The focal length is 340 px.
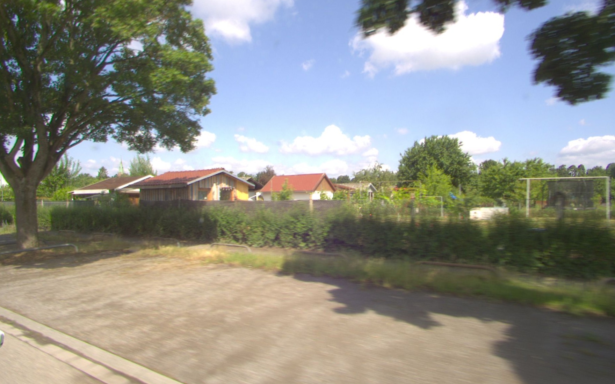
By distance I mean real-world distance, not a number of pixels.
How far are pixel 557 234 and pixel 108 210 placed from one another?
17076 mm

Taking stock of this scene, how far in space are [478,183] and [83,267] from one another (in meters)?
44.9

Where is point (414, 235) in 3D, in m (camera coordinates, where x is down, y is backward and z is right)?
(1.03, -8.43, 2.65)

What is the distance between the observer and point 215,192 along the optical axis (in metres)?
16.4

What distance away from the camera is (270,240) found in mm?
10800

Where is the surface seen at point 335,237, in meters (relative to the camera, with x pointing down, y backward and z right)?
(1.22, -9.49, 0.79)

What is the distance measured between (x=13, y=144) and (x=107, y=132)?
5.03 meters

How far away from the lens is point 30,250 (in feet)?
30.5

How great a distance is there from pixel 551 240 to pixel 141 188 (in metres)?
18.6

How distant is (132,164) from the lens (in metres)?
48.8

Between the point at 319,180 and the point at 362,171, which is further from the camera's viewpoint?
the point at 362,171

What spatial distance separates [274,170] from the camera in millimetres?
67353

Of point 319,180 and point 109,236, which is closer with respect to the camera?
point 109,236

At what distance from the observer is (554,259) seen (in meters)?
6.98

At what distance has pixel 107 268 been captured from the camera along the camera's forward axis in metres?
7.45

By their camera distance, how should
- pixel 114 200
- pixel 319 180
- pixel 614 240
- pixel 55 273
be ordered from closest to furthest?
pixel 614 240, pixel 55 273, pixel 114 200, pixel 319 180

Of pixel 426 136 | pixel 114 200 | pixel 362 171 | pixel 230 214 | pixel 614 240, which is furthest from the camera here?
pixel 426 136

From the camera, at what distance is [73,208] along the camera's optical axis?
17.5m

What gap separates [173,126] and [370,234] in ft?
23.4

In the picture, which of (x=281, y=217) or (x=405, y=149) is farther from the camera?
(x=405, y=149)

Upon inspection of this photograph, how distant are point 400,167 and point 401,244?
130 ft

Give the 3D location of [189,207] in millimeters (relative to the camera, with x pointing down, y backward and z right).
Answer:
(633, -14012, -4829)

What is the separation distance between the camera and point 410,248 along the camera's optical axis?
332 inches
